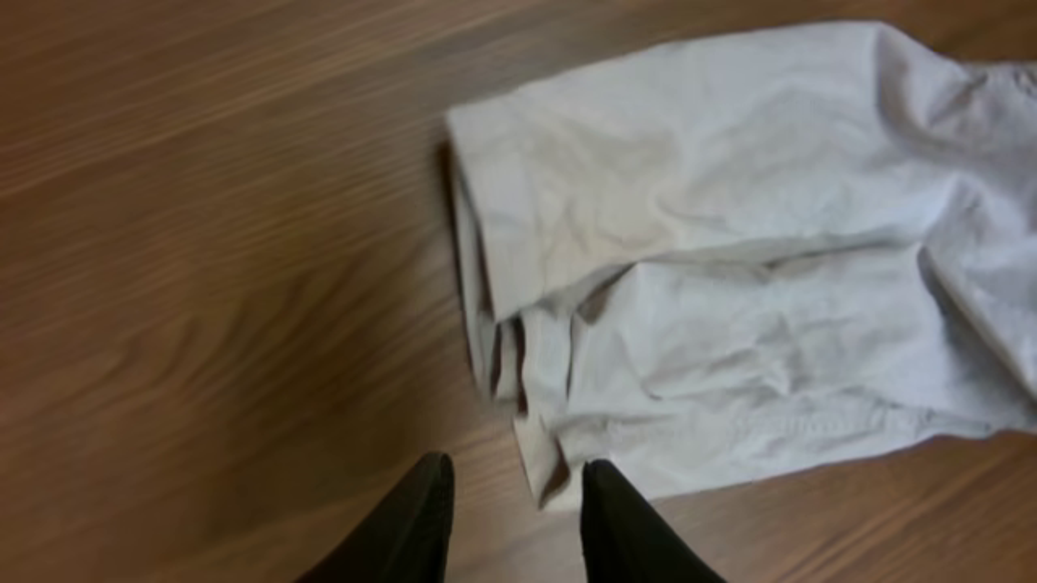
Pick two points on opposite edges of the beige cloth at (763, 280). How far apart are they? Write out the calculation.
Actual size ≈ 26.5 cm
Edge pixels: (728, 35), (790, 470)
Size in pixels = √((790 − 728)² + (470 − 35)²) = 439 px
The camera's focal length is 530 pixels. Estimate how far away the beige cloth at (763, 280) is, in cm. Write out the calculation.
Distance from the camera = focal length × actual size / size in pixels = 530 × 26.5 / 439 = 32.0 cm
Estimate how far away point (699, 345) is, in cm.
30.7
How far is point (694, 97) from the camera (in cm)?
29.4
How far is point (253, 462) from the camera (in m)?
0.291
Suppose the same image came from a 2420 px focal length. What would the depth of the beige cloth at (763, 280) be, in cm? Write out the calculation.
Distance from the camera = focal length × actual size / size in pixels = 2420 × 26.5 / 439 = 146.1 cm
